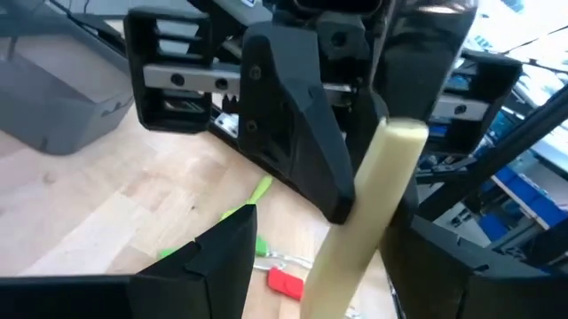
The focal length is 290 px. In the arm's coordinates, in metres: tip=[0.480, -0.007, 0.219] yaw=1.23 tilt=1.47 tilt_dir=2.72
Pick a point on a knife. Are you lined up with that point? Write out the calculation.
Knife: at (373, 195)
Where the gripper would land if it went straight down: (312, 212)
Error right in the image ≈ -0.005 m, ignoring height (the point only appears right of the landing spot because of the viewpoint)
Error up in the image ≈ -0.027 m, ignoring height (the point only appears above the landing spot because of the viewpoint)
Image right, in the arm's axes = (cos(yaw), sin(yaw)) = (cos(1.23), sin(1.23)) = (0.334, 0.942)
Image up, in the arm's axes = (-sin(yaw), cos(yaw)) = (-0.942, 0.334)
Move = error right × image right + error up × image up = -0.005 × (0.334, 0.942) + (-0.027) × (-0.942, 0.334) = (0.024, -0.014) m
Target = tip + move = (0.480, -0.007) + (0.024, -0.014) = (0.504, -0.021) m
Distance to move = √(0.024² + (-0.014)²) = 0.028 m
Lined up (within 0.02 m)? 0.028 ≥ 0.02, so no
